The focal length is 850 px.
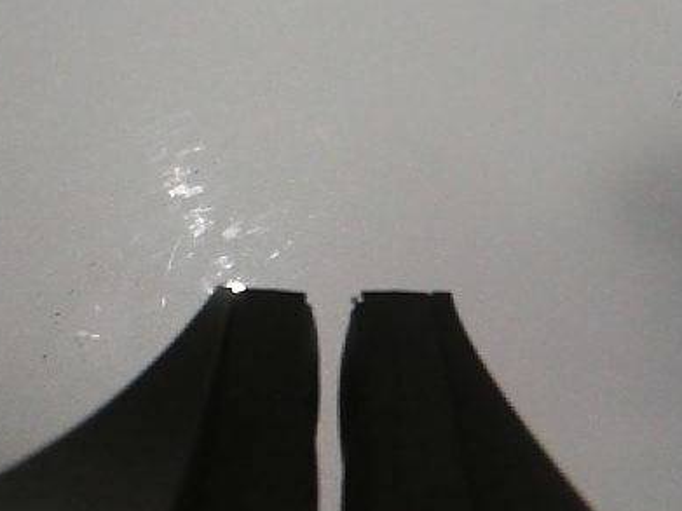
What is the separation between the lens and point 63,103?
46.1cm

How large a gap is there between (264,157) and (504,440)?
0.37 m

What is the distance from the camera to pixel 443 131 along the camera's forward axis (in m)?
0.46

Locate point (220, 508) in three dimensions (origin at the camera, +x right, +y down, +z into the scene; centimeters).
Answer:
(-1.1, 2.2, 7.8)

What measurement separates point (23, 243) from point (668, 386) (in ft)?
0.99

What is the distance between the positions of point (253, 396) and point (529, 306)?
32.3cm

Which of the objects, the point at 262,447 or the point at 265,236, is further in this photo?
the point at 265,236

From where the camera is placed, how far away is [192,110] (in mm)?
461

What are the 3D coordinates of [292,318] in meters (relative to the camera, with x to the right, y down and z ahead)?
(-0.006, 0.008, 0.109)

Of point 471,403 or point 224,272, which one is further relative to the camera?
point 224,272

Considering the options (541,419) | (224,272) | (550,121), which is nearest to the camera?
(541,419)

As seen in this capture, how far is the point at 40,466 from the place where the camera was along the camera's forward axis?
76 mm

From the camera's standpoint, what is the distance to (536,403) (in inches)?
14.87

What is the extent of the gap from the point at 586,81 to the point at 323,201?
0.17 metres

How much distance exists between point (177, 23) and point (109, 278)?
17.5 centimetres

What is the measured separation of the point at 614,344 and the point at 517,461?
0.33m

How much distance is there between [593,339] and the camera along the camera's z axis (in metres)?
0.40

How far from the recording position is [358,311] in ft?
0.36

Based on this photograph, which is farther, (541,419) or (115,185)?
(115,185)

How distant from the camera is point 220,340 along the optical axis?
0.334 feet

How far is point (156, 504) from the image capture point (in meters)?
0.07

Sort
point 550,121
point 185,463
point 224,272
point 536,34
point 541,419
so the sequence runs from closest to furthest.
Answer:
point 185,463
point 541,419
point 224,272
point 550,121
point 536,34

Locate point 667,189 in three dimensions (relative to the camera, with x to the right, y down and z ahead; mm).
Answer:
(167, -34, 440)
